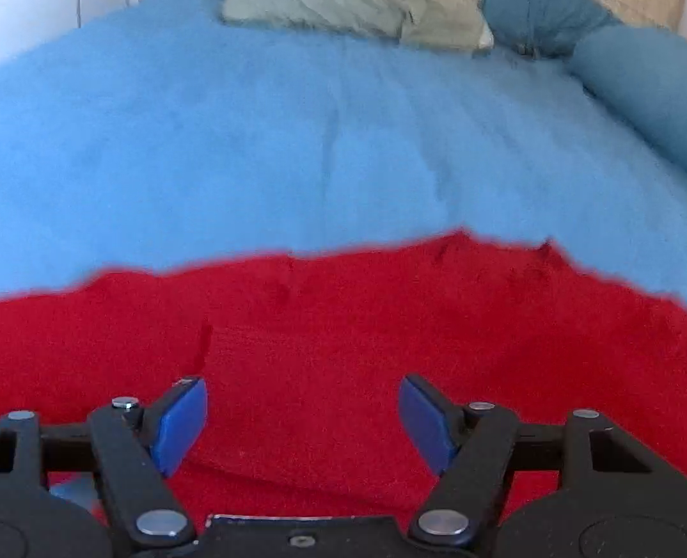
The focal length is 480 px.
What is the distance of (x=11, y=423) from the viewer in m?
0.079

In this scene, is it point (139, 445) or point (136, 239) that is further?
point (136, 239)

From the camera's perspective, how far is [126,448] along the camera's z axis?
3.10 inches

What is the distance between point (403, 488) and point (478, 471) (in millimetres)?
131

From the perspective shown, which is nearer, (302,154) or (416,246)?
(416,246)

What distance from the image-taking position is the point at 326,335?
10.18 inches

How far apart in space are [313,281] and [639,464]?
0.762 ft

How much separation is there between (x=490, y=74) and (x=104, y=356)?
868 millimetres

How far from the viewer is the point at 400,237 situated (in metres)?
0.349

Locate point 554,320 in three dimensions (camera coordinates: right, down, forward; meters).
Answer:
(0.141, 0.028, 0.296)

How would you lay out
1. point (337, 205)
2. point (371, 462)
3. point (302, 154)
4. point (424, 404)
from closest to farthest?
1. point (424, 404)
2. point (371, 462)
3. point (337, 205)
4. point (302, 154)

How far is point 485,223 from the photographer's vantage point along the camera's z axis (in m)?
0.389

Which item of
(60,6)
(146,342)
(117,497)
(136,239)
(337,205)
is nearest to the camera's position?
(117,497)

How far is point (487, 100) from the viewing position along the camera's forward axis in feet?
2.271

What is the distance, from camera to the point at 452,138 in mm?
538

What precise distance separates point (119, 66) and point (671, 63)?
0.947 metres

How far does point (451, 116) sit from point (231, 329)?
476 millimetres

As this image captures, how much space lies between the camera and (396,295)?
0.292 meters

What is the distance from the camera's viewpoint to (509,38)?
1.182 meters

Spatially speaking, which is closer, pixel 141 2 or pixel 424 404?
pixel 424 404

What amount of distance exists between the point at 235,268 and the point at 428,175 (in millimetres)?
233

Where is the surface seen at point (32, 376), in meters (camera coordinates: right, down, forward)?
(-0.155, 0.050, 0.199)

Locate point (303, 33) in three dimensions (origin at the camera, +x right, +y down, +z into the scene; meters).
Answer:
(-0.075, -0.510, 0.896)
